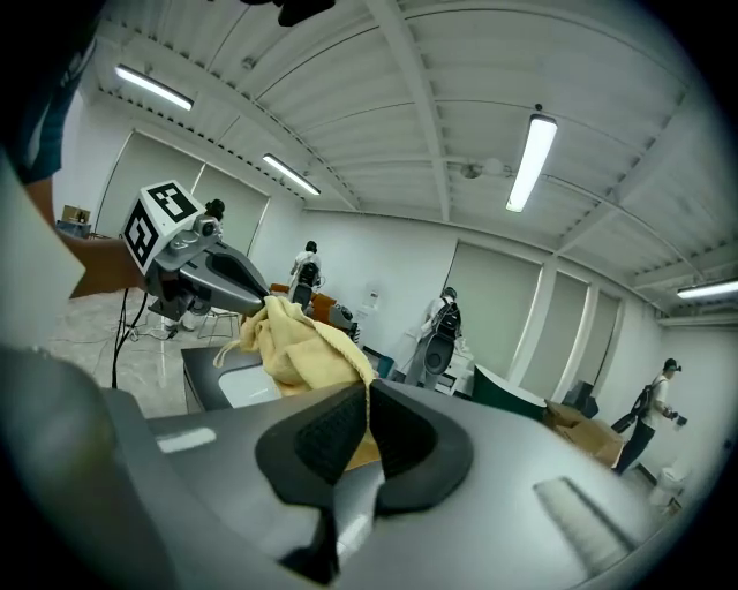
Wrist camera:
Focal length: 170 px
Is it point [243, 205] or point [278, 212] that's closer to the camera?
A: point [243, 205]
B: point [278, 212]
A

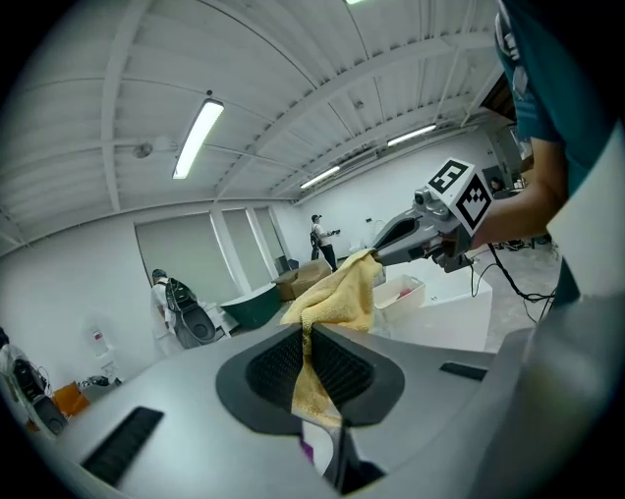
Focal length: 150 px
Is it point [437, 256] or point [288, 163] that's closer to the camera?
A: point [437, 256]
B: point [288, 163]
A

